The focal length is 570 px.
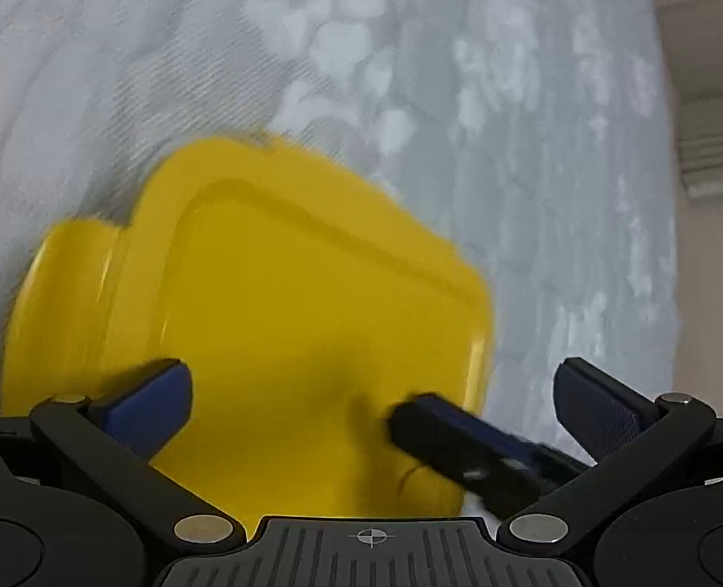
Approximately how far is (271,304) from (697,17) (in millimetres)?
1696

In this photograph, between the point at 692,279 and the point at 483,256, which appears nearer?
the point at 483,256

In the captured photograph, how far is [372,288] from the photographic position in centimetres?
21.2

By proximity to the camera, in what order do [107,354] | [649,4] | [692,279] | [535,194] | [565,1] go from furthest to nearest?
[692,279]
[649,4]
[565,1]
[535,194]
[107,354]

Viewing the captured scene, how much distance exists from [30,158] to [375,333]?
143mm

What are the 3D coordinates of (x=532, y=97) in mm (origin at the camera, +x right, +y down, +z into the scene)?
(155, -174, 478)

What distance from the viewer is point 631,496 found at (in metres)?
0.069

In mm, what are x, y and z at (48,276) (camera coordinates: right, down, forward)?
(-76, -2, 124)

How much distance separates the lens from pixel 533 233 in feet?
1.518

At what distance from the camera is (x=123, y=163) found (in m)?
0.205

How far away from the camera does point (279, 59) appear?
265 mm

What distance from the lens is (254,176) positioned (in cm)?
16.5

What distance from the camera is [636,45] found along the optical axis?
82.0 centimetres

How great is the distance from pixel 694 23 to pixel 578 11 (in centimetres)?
109.1

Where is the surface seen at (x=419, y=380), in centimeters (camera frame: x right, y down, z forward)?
(2.4, 3.6, 23.3)

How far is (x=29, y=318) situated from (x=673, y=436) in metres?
0.138

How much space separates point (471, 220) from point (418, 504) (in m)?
0.219

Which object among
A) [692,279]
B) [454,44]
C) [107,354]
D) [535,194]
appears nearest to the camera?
[107,354]

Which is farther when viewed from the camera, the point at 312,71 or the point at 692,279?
the point at 692,279

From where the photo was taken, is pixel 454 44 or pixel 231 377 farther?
pixel 454 44

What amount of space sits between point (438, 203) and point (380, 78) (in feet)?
0.289

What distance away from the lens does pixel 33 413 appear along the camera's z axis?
3.47 inches

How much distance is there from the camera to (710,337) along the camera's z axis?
152.3cm
